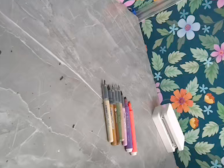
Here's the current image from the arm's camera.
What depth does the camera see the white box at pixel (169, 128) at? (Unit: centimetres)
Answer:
60.2 centimetres or so.
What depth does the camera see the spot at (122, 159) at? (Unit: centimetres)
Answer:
41.7 centimetres or so.
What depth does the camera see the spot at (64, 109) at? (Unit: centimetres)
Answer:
32.6 centimetres or so.
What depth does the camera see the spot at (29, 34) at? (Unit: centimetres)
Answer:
31.2 centimetres or so.
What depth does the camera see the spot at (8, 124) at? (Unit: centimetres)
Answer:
25.1 centimetres or so.
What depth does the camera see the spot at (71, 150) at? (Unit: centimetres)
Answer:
31.6 centimetres or so.
